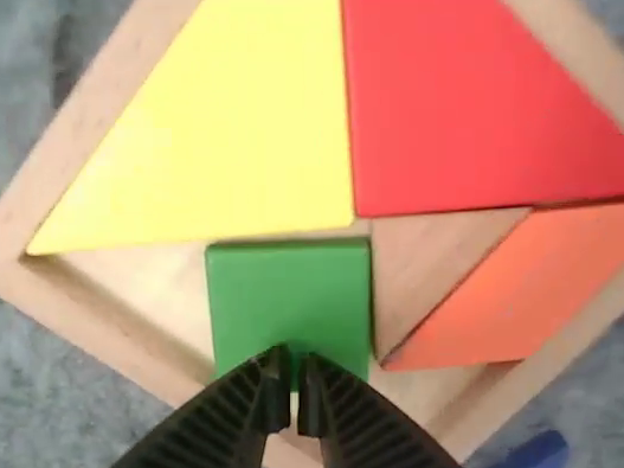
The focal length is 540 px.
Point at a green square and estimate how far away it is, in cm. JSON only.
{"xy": [288, 297], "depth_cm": 12.4}
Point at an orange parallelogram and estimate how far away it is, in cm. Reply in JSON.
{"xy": [525, 286], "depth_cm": 12.6}
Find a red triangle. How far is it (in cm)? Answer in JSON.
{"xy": [465, 102], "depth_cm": 11.1}
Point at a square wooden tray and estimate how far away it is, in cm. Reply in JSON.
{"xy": [33, 262], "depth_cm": 12.0}
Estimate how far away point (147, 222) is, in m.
0.115
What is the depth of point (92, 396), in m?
0.141
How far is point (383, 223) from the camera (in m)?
0.120
